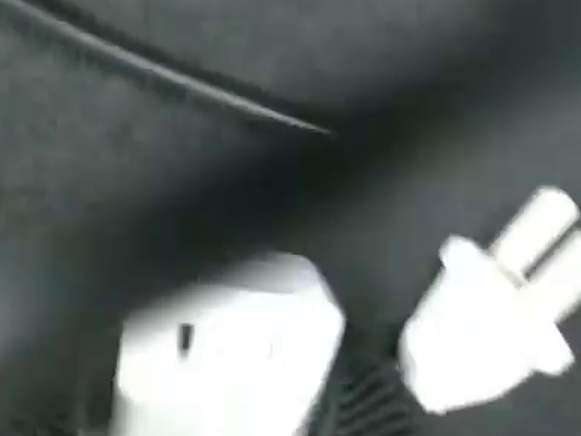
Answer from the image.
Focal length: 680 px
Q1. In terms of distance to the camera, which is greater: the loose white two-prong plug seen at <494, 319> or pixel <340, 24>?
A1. the loose white two-prong plug seen at <494, 319>

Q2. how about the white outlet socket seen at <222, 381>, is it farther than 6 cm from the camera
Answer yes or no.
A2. yes

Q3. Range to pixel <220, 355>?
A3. 10.6 cm

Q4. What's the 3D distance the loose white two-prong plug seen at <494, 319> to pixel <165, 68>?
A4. 6.8 cm

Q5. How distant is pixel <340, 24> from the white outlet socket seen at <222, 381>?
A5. 5.7 cm

